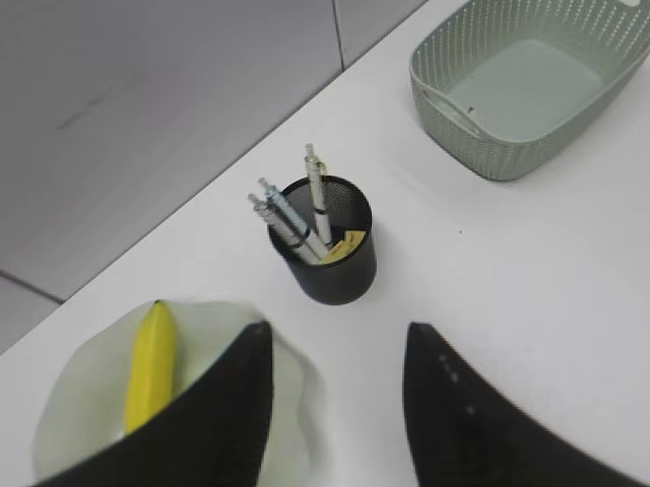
The estimated distance from the pen holder at (327, 249) to the plate at (82, 407) is 24.2 centimeters.
Going straight from the point at (120, 41) to the point at (119, 402) covers 29.8 centimeters.
In camera coordinates, the pen holder at (327, 249) has a depth of 41.4 centimeters.
From the viewpoint of this photo, the point at (206, 343) is 44.6 centimeters away.
Checking the plate at (82, 407) against the point at (239, 152), the one with less depth is the plate at (82, 407).
Along the camera's viewing axis, the point at (119, 402) is 43.7 centimeters out.
For the point at (290, 145) versus the point at (120, 41), the deeper object is the point at (290, 145).
The real-world distance between the point at (358, 412) and the point at (206, 343) is approximately 14.5 centimeters.
